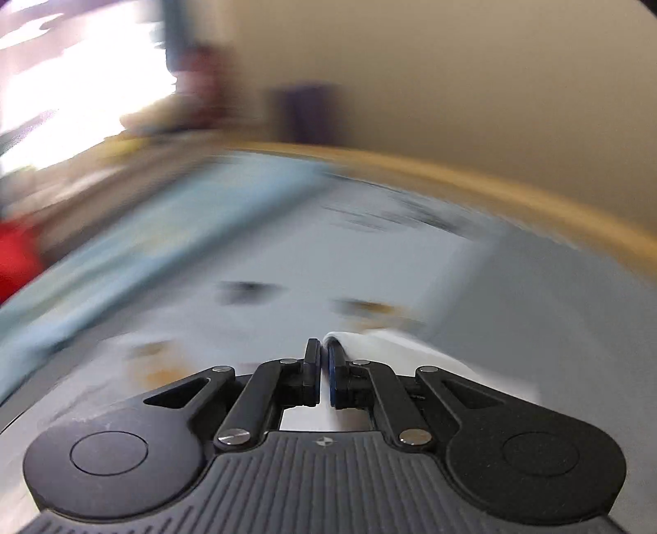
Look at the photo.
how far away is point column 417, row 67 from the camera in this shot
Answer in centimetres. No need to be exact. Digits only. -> 78
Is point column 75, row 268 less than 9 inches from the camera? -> No
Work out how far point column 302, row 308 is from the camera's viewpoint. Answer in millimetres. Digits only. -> 390
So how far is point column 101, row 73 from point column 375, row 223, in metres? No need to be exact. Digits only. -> 1.97
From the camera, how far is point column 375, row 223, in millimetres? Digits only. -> 523
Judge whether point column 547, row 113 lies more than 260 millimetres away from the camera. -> Yes
